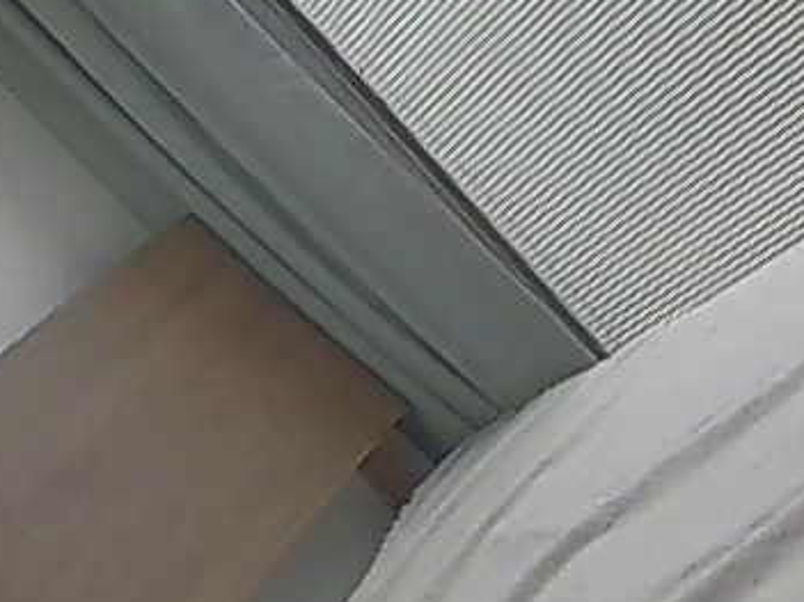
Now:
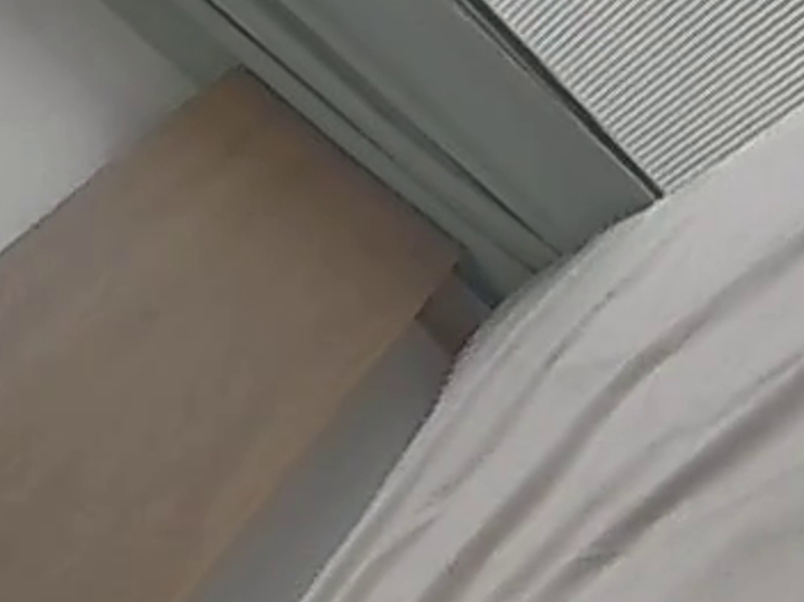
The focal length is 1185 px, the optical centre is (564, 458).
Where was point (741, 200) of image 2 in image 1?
[673, 374]
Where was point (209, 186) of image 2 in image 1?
[158, 333]
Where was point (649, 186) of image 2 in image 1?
[590, 347]
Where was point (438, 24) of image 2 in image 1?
[387, 180]
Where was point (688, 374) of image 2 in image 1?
[616, 555]
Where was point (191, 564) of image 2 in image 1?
out of view
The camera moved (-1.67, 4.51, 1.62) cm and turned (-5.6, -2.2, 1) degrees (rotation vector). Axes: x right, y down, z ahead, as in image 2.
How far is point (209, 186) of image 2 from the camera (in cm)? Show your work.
In image 1: (158, 333)
Lens distortion: too large to triangulate
Depth by eye ~ 136.9 cm
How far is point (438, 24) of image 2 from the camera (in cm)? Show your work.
In image 1: (387, 180)
Lens distortion: too large to triangulate
Depth by eye ~ 134.0 cm
